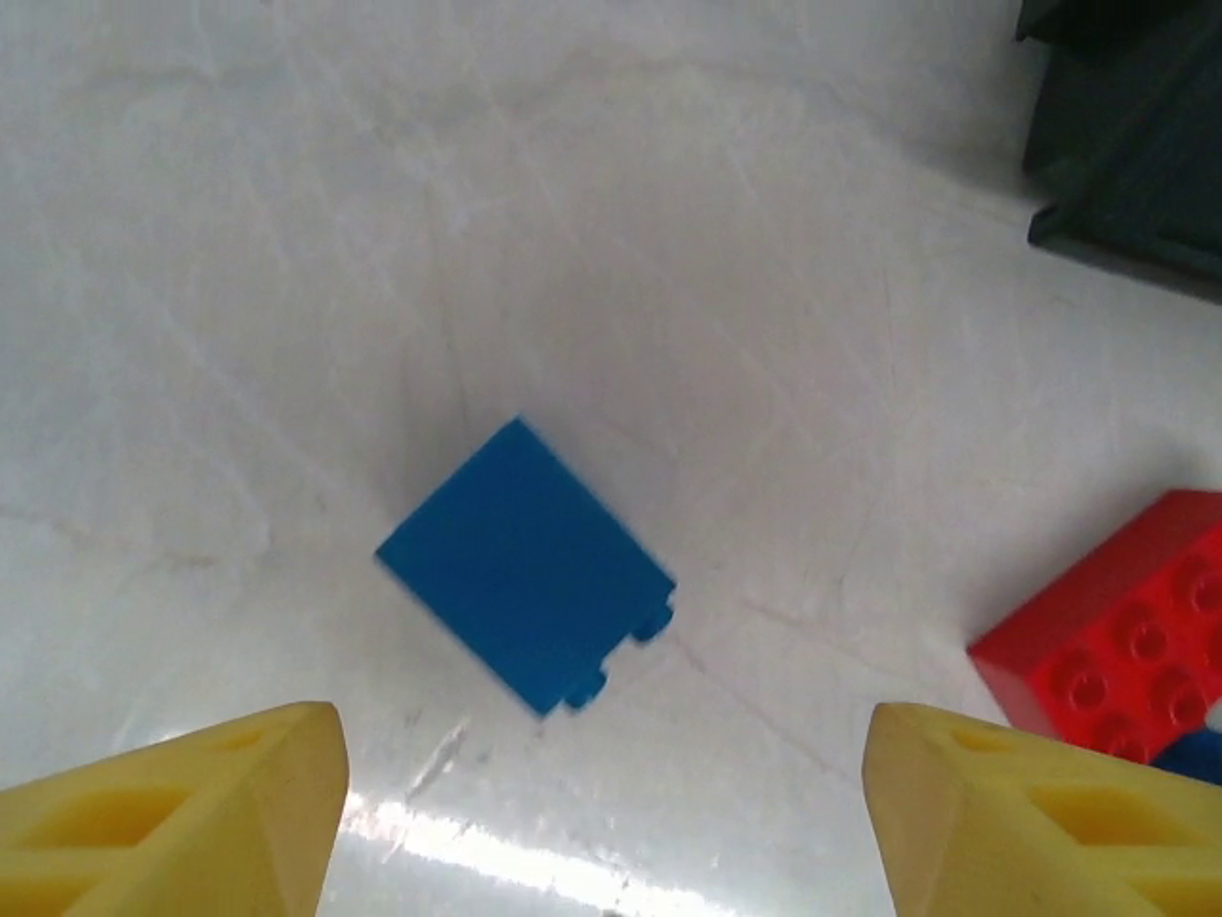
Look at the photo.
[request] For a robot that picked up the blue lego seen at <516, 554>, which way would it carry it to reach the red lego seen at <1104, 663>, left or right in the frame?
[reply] right
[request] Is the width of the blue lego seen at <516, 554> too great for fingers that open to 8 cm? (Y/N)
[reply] N
